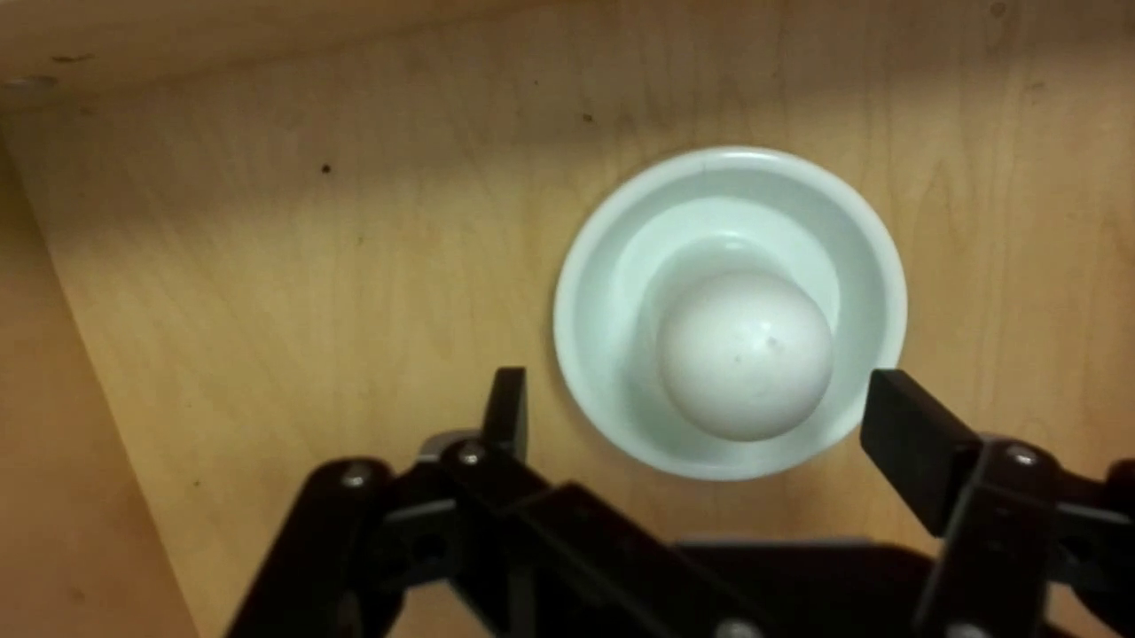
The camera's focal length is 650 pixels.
Query: will need to grip the white ball, how wide is it
Report lengths in centimeters.
Result: 4.2 cm.
Query: Let me know the depth of the white ball. Report lengths in centimeters.
Result: 14.9 cm.
Query: How far away from the viewer does the white bowl sit? Report lengths in centimeters.
Result: 19.3 cm.
